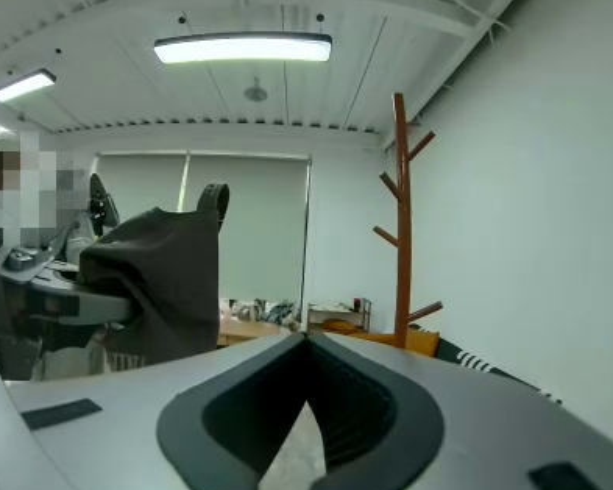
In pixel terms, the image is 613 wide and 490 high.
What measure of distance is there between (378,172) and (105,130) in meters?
3.927

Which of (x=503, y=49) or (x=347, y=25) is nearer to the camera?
(x=503, y=49)

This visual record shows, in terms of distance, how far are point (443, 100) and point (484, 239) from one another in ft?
4.178

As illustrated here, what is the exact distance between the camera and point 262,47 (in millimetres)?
1124

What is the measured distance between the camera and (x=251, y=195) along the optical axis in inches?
112.48

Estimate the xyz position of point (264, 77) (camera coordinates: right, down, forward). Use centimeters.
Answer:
(-40.2, -151.7, 181.4)

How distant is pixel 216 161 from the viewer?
2846 mm

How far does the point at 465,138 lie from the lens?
1428 millimetres

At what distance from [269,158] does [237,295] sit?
1.768m

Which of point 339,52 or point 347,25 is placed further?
point 339,52

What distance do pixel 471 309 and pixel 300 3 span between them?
2.216 m

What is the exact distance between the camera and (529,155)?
911 mm

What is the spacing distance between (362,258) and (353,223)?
42.1 cm

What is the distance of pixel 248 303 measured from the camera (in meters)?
2.856

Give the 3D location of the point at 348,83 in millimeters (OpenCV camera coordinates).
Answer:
(384, -1485, 1849)

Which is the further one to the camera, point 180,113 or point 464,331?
point 180,113

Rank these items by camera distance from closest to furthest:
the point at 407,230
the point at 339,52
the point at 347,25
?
the point at 407,230, the point at 347,25, the point at 339,52

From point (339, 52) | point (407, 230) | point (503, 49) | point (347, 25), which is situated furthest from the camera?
point (339, 52)

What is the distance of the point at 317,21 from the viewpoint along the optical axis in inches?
47.00

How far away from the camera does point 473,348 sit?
1.328 m

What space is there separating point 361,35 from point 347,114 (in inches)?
43.64

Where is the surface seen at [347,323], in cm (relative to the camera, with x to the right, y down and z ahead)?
(44.1, 87.7, 255.8)

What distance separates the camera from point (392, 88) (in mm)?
1842
